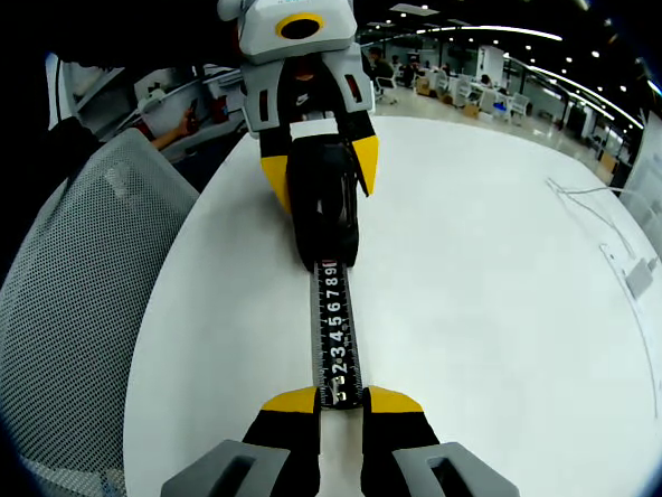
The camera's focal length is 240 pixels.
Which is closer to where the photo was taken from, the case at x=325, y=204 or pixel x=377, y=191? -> case at x=325, y=204
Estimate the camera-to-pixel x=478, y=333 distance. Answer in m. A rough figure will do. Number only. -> 0.13
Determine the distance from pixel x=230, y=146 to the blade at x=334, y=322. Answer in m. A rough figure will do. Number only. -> 1.02
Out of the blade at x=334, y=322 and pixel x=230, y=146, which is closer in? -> blade at x=334, y=322
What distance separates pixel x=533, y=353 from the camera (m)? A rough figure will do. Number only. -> 0.11
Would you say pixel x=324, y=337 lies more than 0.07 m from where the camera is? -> Yes.
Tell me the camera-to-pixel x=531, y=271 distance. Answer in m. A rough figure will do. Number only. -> 0.15
